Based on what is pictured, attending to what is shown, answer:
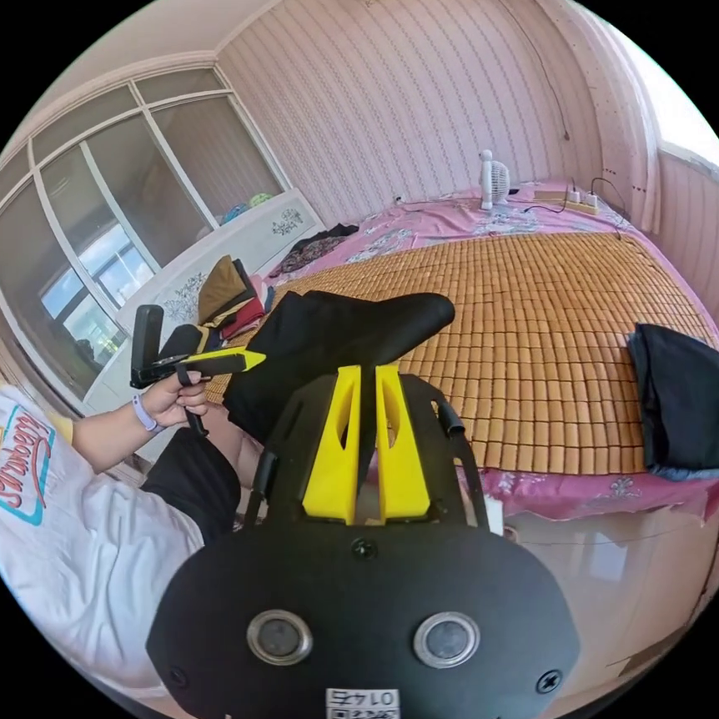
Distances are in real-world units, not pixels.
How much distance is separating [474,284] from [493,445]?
492 millimetres

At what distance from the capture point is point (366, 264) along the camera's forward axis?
1.082m

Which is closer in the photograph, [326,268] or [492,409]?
[492,409]

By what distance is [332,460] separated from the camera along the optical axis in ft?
0.230

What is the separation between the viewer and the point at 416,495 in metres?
0.059

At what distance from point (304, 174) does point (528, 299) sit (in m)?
2.456

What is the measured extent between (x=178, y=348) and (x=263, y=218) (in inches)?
55.59

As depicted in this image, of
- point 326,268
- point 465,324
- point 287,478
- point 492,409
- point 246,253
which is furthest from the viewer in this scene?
point 246,253

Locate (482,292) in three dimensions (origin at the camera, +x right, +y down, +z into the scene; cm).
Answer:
(34.2, -18.9, 58.4)

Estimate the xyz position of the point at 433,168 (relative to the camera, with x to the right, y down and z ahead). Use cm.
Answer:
(60.6, -160.6, 152.9)

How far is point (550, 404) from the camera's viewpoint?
312mm

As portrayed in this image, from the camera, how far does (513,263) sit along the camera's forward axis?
24.24 inches

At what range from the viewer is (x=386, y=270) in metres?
0.927

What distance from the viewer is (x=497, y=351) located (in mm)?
434

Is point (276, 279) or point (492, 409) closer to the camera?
point (492, 409)

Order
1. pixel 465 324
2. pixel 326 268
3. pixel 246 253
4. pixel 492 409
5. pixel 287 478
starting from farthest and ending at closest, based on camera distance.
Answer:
pixel 246 253 > pixel 326 268 > pixel 465 324 > pixel 492 409 > pixel 287 478

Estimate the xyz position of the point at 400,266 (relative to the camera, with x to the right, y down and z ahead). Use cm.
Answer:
(16.6, -37.9, 90.0)

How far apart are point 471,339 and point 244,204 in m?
2.373

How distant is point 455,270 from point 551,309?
360 millimetres

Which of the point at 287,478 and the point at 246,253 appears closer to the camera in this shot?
the point at 287,478

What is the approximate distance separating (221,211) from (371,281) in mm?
1822

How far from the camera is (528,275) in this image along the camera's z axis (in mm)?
547

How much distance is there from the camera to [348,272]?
110.9 centimetres
